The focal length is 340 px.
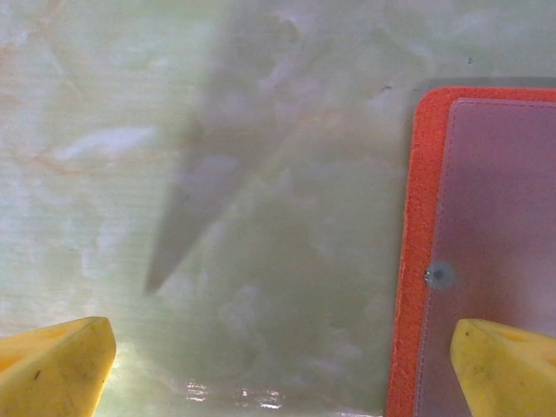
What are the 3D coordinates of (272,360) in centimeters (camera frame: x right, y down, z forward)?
(-0.2, 4.4, 10.0)

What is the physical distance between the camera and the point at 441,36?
96 millimetres

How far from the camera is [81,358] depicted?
0.258ft

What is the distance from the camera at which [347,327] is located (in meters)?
0.10

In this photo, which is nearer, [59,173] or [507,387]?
[507,387]

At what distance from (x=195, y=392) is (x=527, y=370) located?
84 mm

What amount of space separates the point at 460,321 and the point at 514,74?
0.07 m

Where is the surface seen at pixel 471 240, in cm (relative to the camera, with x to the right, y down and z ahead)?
(5.6, 0.9, 9.8)

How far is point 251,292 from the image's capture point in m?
0.10

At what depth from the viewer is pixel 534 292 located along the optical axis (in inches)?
3.85

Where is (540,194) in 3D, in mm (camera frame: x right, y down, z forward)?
(75, -4, 97)

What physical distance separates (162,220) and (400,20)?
0.291 ft

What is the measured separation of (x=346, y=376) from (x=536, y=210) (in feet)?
0.24

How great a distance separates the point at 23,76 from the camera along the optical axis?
0.323ft

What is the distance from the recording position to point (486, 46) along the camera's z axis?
0.315ft

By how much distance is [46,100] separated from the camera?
98 millimetres

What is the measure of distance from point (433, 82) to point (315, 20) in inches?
1.49

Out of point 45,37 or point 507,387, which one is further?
point 45,37

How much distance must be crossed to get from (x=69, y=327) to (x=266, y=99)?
3.04 inches

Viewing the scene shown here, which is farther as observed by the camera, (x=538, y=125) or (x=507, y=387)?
(x=538, y=125)

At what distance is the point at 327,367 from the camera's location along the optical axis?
0.326 feet
